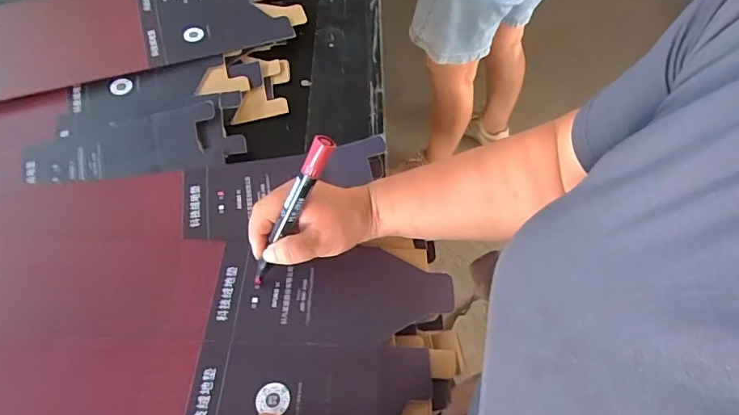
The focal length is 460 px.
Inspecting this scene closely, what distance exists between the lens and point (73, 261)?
0.451m

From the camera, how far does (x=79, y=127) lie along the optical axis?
0.599 m

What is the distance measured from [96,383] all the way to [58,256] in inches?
5.21

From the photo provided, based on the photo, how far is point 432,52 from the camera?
104.3 centimetres

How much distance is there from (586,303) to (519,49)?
1207 mm

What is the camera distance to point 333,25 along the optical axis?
0.692 meters

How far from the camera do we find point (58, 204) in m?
0.493

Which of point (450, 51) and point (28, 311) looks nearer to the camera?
point (28, 311)

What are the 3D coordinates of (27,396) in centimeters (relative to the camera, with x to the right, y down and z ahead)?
(-26.9, 14.9, 39.0)

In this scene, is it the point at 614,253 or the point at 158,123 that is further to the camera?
the point at 158,123

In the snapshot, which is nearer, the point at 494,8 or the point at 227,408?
the point at 227,408

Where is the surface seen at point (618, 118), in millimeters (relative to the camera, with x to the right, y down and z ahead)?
(159, -57, 280)

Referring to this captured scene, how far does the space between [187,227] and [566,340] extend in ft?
1.270

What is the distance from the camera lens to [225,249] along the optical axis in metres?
0.472

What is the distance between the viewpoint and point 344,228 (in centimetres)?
41.5

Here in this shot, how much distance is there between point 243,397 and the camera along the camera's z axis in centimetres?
39.1

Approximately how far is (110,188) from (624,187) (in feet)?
1.625

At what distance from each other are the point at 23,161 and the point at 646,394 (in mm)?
669

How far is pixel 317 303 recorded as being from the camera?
1.451ft

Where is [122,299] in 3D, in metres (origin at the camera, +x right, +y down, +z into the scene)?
(-0.222, 0.083, 0.437)

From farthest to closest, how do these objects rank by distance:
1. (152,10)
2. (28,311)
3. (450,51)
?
(450,51), (152,10), (28,311)

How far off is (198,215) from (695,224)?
440 mm

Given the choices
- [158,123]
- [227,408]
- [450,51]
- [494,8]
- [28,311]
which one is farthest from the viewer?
[450,51]
